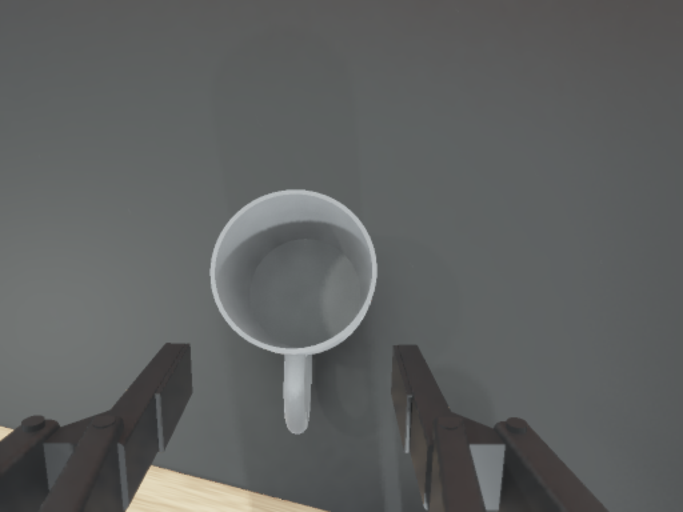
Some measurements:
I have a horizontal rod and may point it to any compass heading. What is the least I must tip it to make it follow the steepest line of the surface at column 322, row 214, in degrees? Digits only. 88
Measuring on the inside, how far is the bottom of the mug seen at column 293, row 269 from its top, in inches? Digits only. 2.8
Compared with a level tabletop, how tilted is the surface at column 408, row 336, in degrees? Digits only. 0
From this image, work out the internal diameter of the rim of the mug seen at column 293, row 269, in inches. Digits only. 2.9
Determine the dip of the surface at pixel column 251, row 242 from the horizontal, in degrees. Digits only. 86
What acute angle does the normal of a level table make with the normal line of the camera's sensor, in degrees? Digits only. 12
